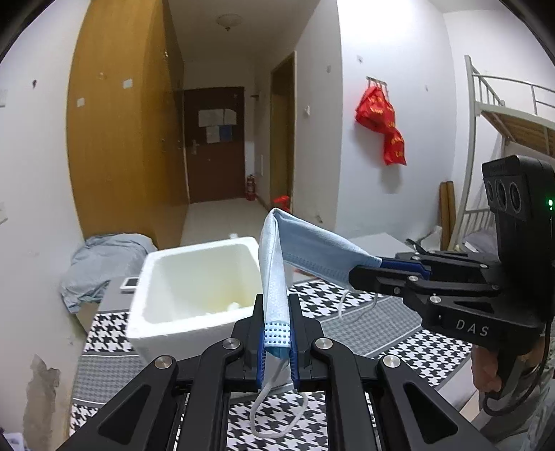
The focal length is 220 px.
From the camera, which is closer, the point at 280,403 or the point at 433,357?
the point at 280,403

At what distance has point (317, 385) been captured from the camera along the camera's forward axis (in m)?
0.063

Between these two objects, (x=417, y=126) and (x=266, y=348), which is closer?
(x=266, y=348)

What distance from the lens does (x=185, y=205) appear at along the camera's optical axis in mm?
3219

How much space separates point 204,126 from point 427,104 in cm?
325.1

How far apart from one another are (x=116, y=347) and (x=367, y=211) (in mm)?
1726

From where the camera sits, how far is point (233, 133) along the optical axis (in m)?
3.552

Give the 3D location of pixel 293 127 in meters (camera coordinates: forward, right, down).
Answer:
(2.120, 0.162, -1.013)

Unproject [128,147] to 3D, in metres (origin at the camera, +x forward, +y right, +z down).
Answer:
(1.066, -0.897, -0.496)

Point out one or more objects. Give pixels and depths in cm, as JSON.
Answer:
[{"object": "phone", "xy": [130, 282], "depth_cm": 45.0}, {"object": "white foam box", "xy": [199, 281], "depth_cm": 32.9}, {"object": "light blue face mask", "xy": [303, 251], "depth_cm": 15.6}]

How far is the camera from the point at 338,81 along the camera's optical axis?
1.249 m

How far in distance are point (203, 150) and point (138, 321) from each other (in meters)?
3.776

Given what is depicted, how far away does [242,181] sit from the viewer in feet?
12.836

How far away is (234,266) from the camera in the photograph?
1.124 feet

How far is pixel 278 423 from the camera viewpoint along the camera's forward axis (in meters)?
0.201

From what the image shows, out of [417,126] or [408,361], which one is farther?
[417,126]

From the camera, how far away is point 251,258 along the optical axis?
11.92 inches

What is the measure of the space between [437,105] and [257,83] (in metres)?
2.749
